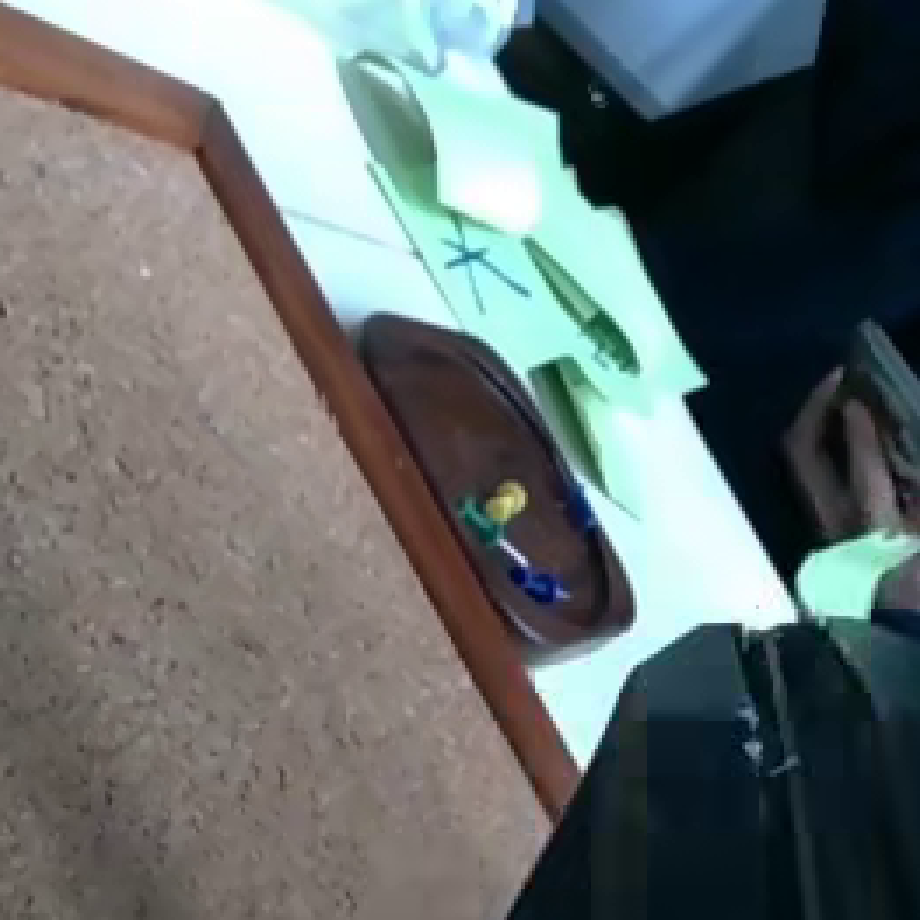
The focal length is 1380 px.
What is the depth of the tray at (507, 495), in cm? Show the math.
True size: about 9.5 cm
Edge pixels: (415, 319), (587, 648)
Size in pixels = sqrt((587 - 415)^2 + (648 - 319)^2) = 371 px
Distance = focal length * true size / size in pixels = 1380 * 9.5 / 371 = 35.3 cm
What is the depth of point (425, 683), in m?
0.252
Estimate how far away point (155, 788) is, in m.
0.177
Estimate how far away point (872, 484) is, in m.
0.795
